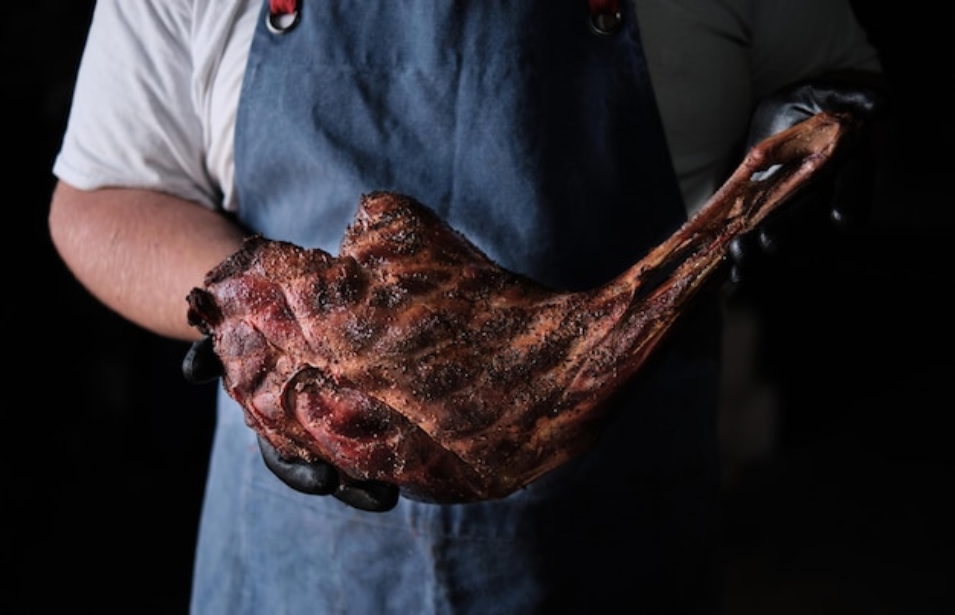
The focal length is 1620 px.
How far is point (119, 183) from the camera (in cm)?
129.3
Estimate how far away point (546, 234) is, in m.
1.223
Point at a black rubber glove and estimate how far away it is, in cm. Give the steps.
Position in the image: (824, 191)
Opposite edges: (736, 292), (856, 77)
Size in the image = sqrt((856 - 736)^2 + (292 - 77)^2) = 246 px
Physical size ≈ 17.2 cm
Distance from the camera = focal length * physical size / size in the image = 1620 * 17.2 / 246 = 113.3 cm
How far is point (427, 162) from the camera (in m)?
1.220
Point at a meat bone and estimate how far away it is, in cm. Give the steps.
Position in the image: (463, 333)
Opposite edges: (234, 397), (852, 132)
Size in the image = sqrt((852 - 234)^2 + (397 - 132)^2) = 672 px
Physical size ≈ 42.8 cm
Distance from the camera = focal length * physical size / size in the image = 1620 * 42.8 / 672 = 103.2 cm
